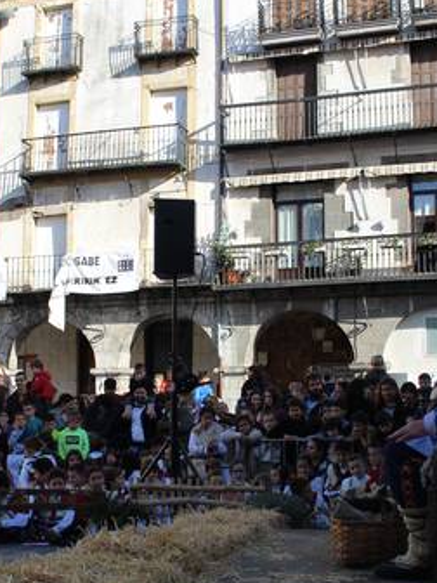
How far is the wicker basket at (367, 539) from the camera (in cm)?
497.7
